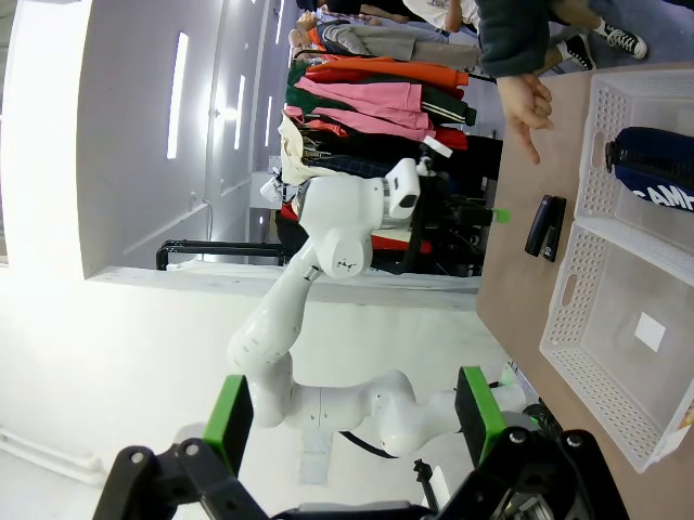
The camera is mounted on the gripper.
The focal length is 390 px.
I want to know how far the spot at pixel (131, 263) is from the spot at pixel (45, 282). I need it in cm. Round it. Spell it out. Sixty-six centimetres
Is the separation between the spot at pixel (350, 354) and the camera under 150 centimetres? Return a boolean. False
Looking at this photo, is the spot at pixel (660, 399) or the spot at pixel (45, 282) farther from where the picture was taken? The spot at pixel (45, 282)
